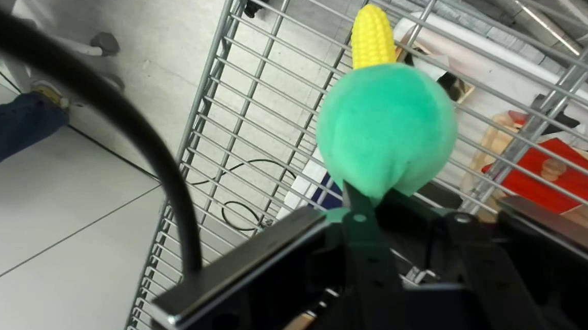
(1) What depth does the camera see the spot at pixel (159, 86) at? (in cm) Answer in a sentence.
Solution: Along the camera's viewing axis, the spot at pixel (159, 86) is 123.5 cm out.
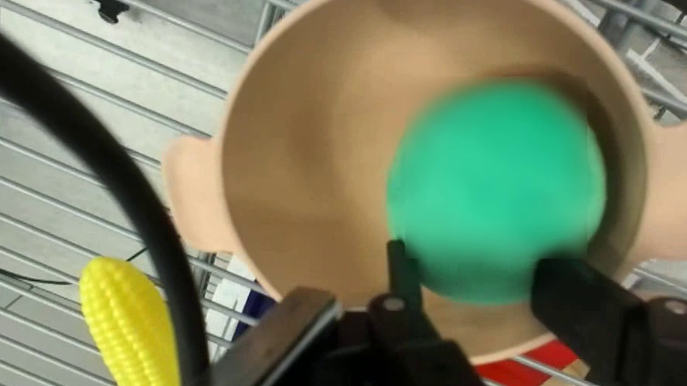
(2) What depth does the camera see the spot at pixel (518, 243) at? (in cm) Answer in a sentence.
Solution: Along the camera's viewing axis, the spot at pixel (518, 243) is 15.3 cm out.
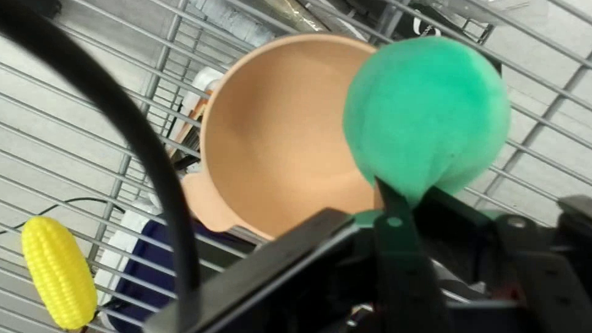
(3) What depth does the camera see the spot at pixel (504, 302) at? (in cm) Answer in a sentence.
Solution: Along the camera's viewing axis, the spot at pixel (504, 302) is 8.8 cm out.
